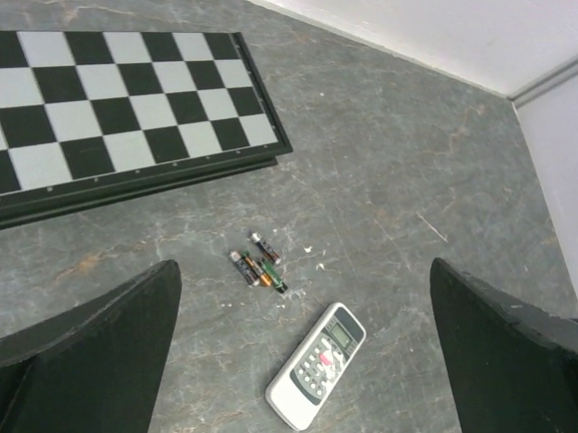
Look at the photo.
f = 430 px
Going straight from the surface at column 66, row 56 to the chessboard seen at column 88, row 120 covers 6 cm.
Taking the surface at column 137, row 183 as the reference, the surface at column 329, row 56 is farther away by 25 cm.
Measured from the camera, the chessboard seen at column 88, row 120 is 38 cm away.
